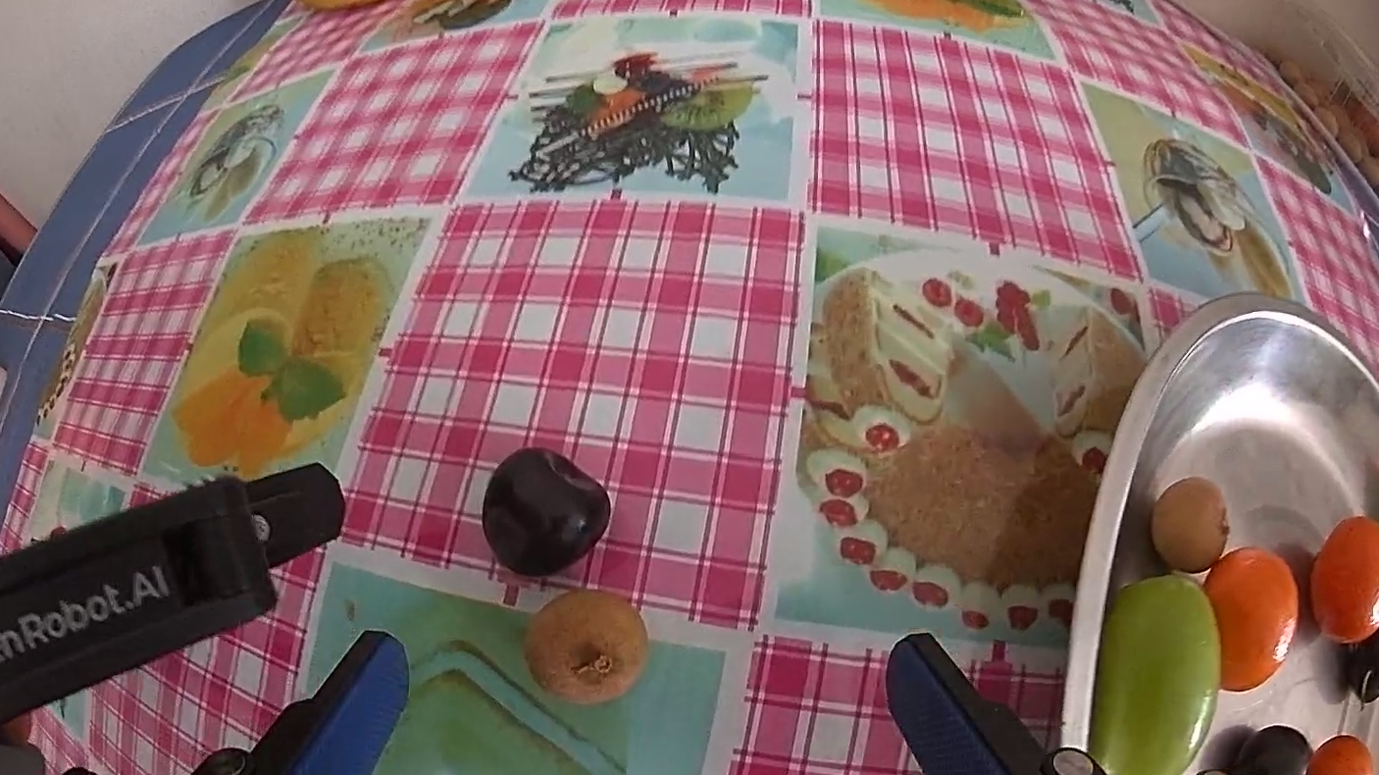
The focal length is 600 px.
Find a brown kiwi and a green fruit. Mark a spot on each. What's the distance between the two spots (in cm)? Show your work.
Brown kiwi: pixel (587, 644), depth: about 11.8 cm
Green fruit: pixel (1133, 684), depth: about 9.0 cm
Gap in the image plane: about 11.5 cm
Depth gap = 11.8 - 9.0 = 2.8 cm
Distance = sqrt(gap in the image plane^2 + depth gap^2) = sqrt(11.5^2 + 2.8^2) = 11.8 cm
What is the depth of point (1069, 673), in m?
0.090
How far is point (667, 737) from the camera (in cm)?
12.9
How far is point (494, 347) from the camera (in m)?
0.170
